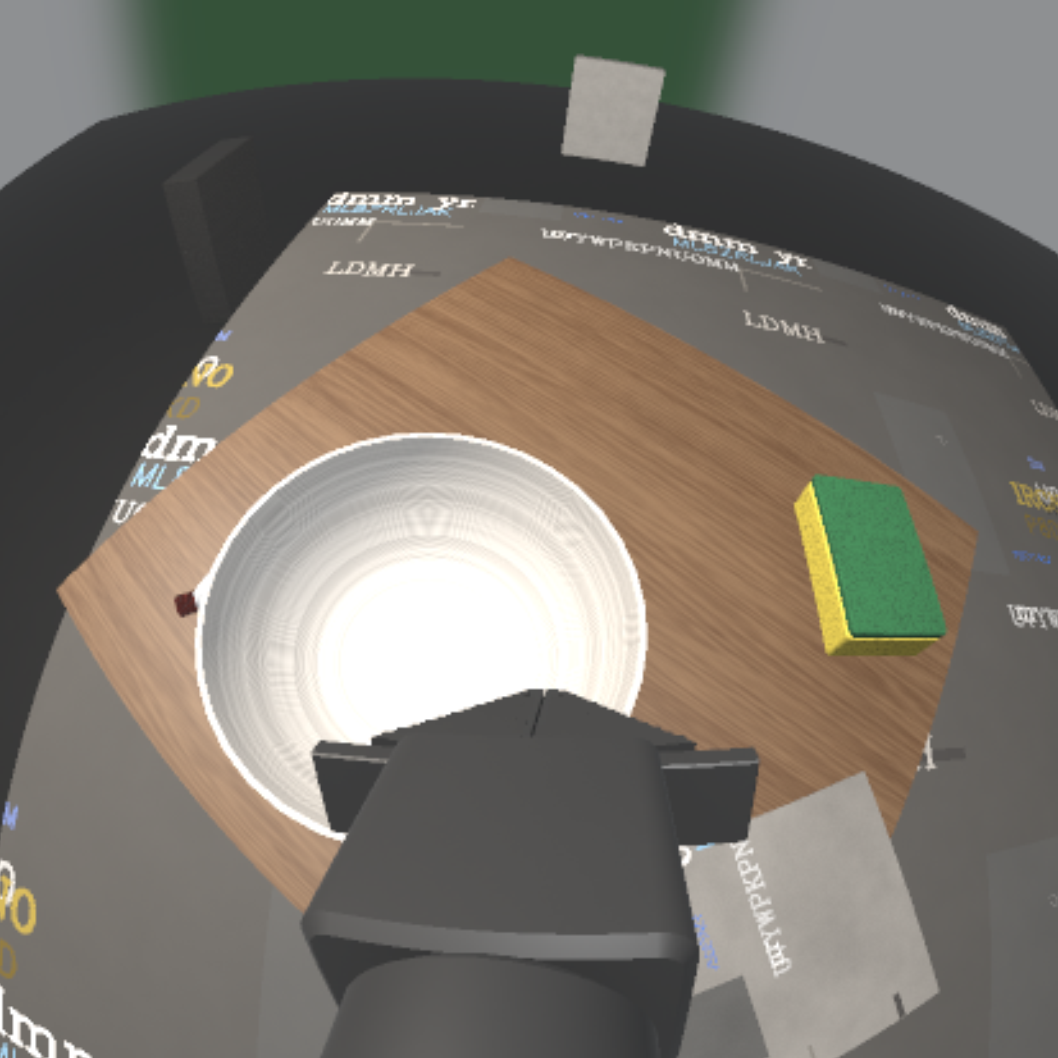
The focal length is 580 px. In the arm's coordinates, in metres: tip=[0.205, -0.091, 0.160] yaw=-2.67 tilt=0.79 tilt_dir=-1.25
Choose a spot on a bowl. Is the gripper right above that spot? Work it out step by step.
Bowl: pixel (408, 603)
Where the gripper would land if lowered vertically: (528, 759)
Gap right in the image ≈ -0.062 m
Gap up in the image ≈ 0.078 m
Image right, in the arm's axes = (cos(yaw), sin(yaw)) = (cos(-2.67), sin(-2.67)) = (-0.891, -0.454)
Image up, in the arm's axes = (-sin(yaw), cos(yaw)) = (0.454, -0.891)
Move = gap right × image right + gap up × image up = -0.062 × (-0.891, -0.454) + 0.078 × (0.454, -0.891) = (0.091, -0.041) m
New position = tip + move = (0.205, -0.091) + (0.091, -0.041) = (0.296, -0.132) m
Distance to move = √(0.091² + (-0.041)²) = 0.100 m
Lined up (within 0.02 m)? 0.100 ≥ 0.02, so no
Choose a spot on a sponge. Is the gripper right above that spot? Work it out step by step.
Sponge: pixel (867, 569)
Where the gripper would land if lowered vertically: (528, 759)
Gap right in the image ≈ 0.182 m
Gap up in the image ≈ 0.099 m
Image right, in the arm's axes = (cos(yaw), sin(yaw)) = (cos(-2.67), sin(-2.67)) = (-0.891, -0.454)
Image up, in the arm's axes = (-sin(yaw), cos(yaw)) = (0.454, -0.891)
Move = gap right × image right + gap up × image up = 0.182 × (-0.891, -0.454) + 0.099 × (0.454, -0.891) = (-0.117, -0.171) m
New position = tip + move = (0.205, -0.091) + (-0.117, -0.171) = (0.088, -0.262) m
Distance to move = √((-0.117)² + (-0.171)²) = 0.207 m
Lined up (within 0.02 m)? 0.207 ≥ 0.02, so no
